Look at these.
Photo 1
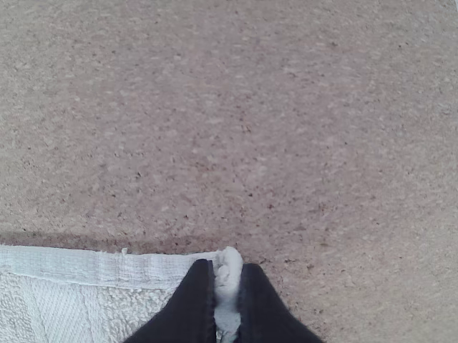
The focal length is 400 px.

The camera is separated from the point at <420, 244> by 4.1 inches.
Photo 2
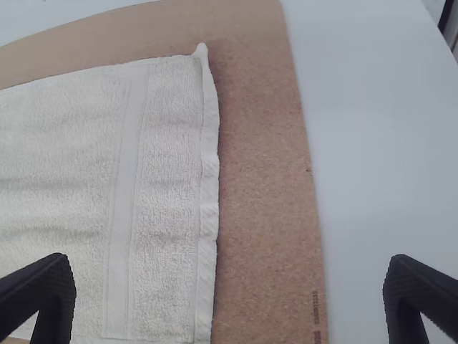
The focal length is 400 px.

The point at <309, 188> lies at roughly 11.5 inches from the camera.
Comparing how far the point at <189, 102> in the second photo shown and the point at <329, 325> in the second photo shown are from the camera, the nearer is the point at <329, 325> in the second photo shown.
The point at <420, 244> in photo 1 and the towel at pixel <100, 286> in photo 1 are 3.7 inches apart.
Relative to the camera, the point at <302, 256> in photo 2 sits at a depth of 10.7 inches.
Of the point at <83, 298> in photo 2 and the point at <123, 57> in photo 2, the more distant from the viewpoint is the point at <123, 57> in photo 2.
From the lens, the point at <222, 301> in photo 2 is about 10.4 inches away.
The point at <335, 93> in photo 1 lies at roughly 4.0 inches from the camera.
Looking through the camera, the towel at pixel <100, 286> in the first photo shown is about 3.9 inches away.
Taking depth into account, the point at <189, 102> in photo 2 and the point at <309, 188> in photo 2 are 5.0 inches apart.
